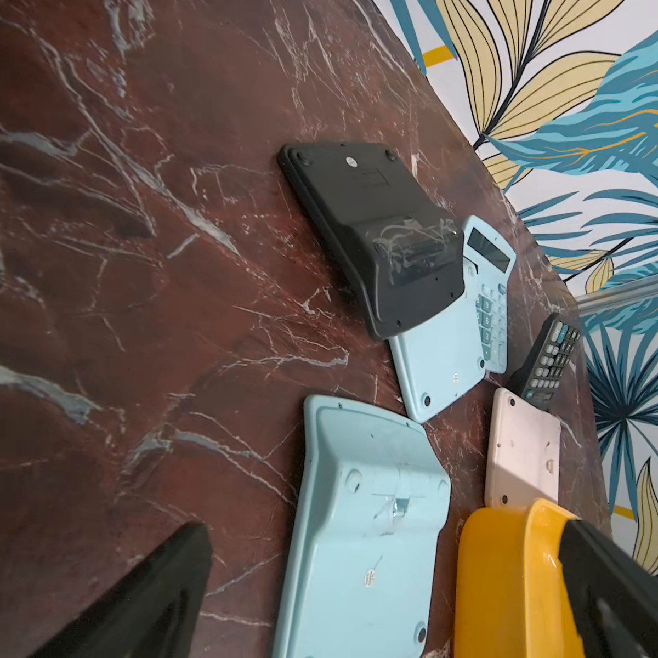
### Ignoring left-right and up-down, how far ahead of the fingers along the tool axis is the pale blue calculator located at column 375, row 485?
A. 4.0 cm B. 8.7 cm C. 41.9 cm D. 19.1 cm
B.

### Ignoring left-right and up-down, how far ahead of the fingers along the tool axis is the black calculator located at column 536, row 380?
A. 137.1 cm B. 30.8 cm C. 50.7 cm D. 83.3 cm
B.

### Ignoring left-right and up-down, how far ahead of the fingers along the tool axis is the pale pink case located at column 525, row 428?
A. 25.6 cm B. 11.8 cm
A.

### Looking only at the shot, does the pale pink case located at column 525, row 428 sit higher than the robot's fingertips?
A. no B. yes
B.

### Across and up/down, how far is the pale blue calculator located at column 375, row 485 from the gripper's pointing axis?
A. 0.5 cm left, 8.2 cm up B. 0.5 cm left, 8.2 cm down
B.

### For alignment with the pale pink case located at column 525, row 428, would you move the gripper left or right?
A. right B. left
A.

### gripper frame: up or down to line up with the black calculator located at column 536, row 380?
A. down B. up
A.

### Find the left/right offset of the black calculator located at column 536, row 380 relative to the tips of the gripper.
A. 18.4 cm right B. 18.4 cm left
A.

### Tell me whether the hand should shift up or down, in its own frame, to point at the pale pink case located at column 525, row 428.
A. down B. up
A.

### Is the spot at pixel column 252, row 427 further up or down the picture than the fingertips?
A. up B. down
A.

